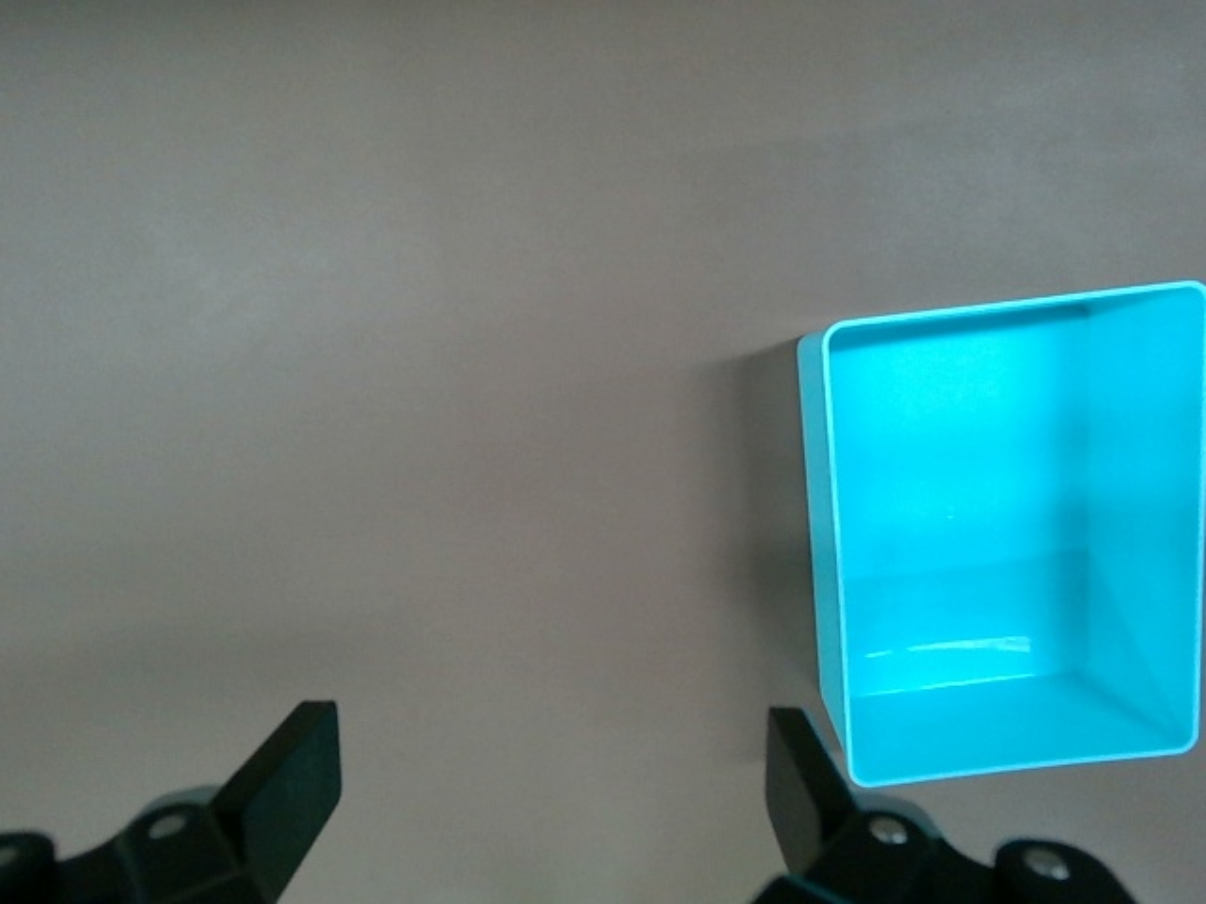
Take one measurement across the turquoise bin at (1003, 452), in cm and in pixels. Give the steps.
Physical size ≈ 33.3 cm
Edges: (1000, 304), (1032, 766)
Apparent size = √((1032 - 1000)² + (766 - 304)²) = 463 px
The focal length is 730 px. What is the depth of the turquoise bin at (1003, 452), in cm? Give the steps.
Depth = focal length × physical size / apparent size = 730 × 33.3 / 463 = 52.5 cm
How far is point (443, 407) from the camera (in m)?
0.56
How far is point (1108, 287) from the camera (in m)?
0.54
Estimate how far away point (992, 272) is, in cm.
54.1
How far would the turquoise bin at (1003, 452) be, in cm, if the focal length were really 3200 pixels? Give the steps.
Depth = focal length × physical size / apparent size = 3200 × 33.3 / 463 = 230.2 cm
